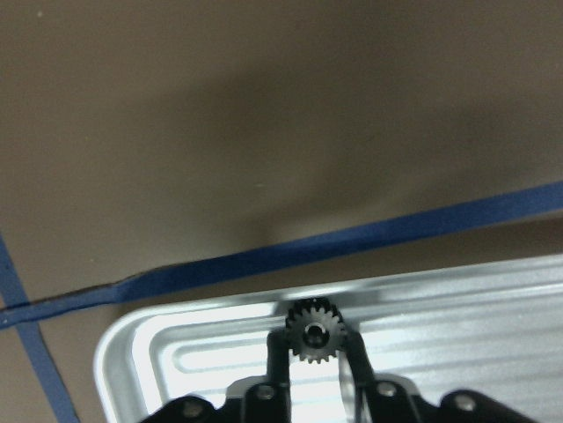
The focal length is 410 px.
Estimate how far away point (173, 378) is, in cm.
16.7
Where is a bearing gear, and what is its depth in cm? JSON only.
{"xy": [315, 328], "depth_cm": 15.1}
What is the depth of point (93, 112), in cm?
14.6
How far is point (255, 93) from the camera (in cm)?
14.2
